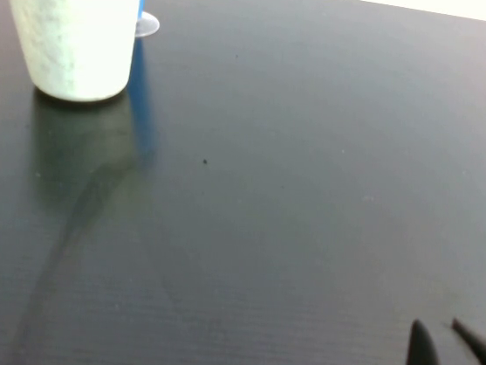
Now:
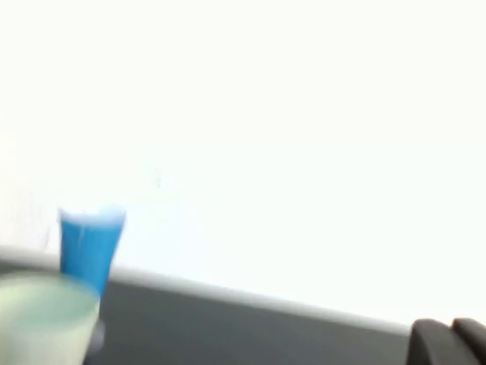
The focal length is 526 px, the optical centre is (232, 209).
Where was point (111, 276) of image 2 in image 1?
out of view
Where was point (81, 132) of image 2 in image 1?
out of view
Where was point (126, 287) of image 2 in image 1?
out of view
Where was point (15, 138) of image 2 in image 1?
out of view
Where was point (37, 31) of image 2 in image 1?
out of view
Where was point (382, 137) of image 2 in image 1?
out of view
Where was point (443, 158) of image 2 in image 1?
out of view
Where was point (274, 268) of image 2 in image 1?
out of view
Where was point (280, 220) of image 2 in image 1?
out of view
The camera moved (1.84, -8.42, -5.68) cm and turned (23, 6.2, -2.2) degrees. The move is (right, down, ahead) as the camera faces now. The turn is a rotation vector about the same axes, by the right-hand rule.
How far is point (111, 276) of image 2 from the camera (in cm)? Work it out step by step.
Same point in image 1: out of view, so can't triangulate
Depth ≈ 60.0 cm
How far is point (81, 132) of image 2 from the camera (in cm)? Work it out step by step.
Same point in image 1: out of view, so can't triangulate
Depth ≈ 58.7 cm
